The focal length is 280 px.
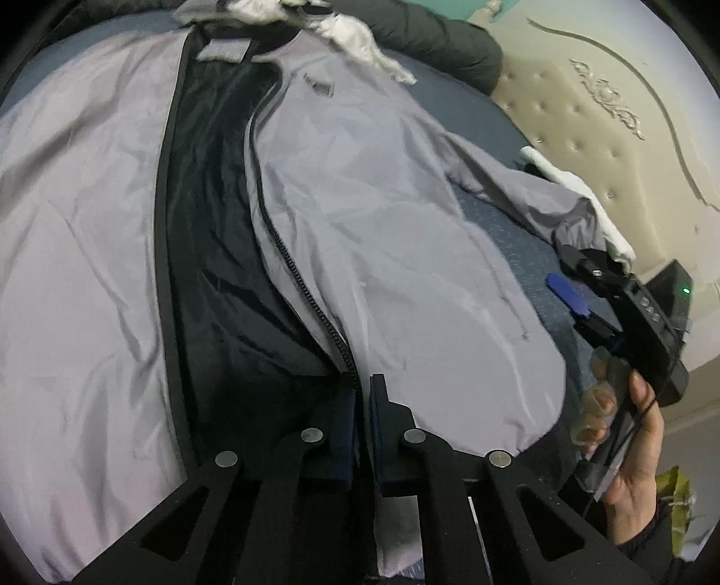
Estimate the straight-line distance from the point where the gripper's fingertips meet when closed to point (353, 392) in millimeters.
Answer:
23

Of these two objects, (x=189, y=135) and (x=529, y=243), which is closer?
(x=189, y=135)

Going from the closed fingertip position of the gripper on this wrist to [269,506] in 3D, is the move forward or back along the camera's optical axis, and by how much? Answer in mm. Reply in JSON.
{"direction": "back", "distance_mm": 81}

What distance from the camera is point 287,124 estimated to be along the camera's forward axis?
0.658ft

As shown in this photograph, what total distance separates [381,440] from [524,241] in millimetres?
374

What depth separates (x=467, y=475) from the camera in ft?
0.209

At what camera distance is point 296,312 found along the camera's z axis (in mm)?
138

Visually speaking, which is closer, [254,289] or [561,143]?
[254,289]

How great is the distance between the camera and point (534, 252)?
1.127 ft

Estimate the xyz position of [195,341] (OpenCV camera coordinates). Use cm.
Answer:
(-7.8, 1.7, 11.4)

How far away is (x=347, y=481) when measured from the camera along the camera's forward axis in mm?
64

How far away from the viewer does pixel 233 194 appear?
0.154 metres

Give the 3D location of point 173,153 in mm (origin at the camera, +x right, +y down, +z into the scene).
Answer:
(-129, -104, 136)

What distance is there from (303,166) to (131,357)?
0.175 m

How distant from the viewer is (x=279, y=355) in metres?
0.132

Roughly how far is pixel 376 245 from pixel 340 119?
0.164 m

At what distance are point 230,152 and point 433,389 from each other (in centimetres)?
21.3

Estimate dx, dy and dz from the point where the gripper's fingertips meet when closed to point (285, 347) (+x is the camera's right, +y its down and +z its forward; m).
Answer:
(-0.038, -0.014, 0.004)

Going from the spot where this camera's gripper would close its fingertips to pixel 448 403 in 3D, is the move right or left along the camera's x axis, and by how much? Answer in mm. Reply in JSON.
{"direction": "right", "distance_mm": 55}

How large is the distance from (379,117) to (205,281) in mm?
266

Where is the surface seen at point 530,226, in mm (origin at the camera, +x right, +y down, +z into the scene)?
(269, -125, 365)

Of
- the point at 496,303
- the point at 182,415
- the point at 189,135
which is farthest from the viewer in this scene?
the point at 496,303

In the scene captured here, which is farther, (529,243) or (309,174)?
(529,243)

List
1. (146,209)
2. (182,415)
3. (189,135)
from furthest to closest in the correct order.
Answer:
(189,135)
(146,209)
(182,415)

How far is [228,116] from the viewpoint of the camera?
0.549 feet

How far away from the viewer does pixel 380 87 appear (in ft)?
0.994

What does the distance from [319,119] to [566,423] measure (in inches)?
16.58
